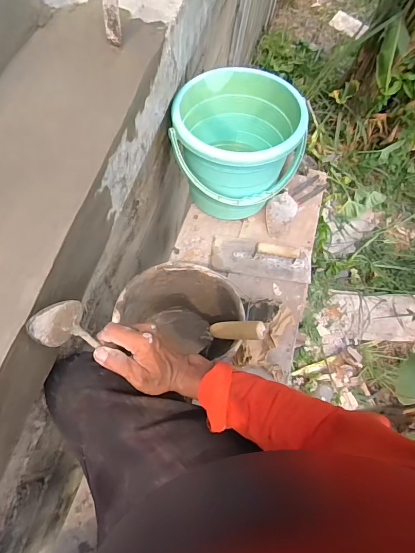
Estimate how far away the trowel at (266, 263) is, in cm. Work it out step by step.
Edges: (210, 252), (311, 267)
Actual size ≈ 26.5 cm
Size in pixels = √((311 − 210)² + (267 − 252)²) = 102 px
Focal length ≈ 370 px
Depth = focal length × actual size ÷ size in pixels = 370 × 26.5 ÷ 102 = 96.1 cm
